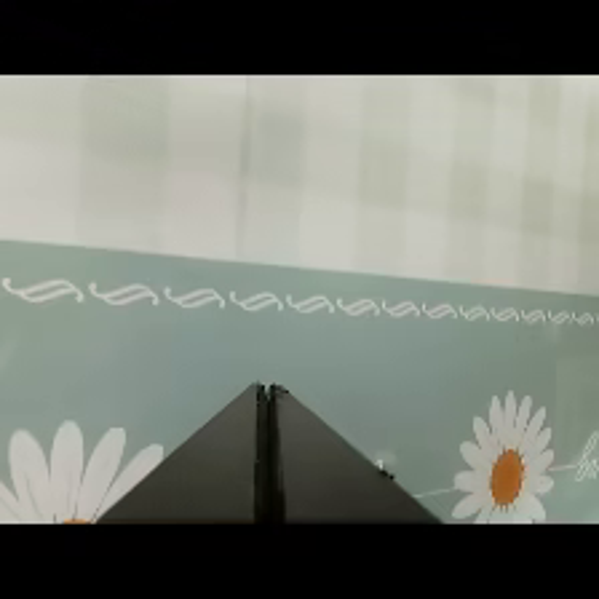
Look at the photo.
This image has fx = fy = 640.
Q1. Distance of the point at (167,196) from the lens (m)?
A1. 0.288

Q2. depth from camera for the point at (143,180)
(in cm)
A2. 28.1

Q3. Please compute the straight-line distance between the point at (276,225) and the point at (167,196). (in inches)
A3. 2.4

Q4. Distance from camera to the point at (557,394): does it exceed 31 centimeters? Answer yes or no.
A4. yes

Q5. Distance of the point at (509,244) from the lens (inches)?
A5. 17.3

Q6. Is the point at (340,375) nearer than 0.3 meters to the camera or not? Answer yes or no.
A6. no

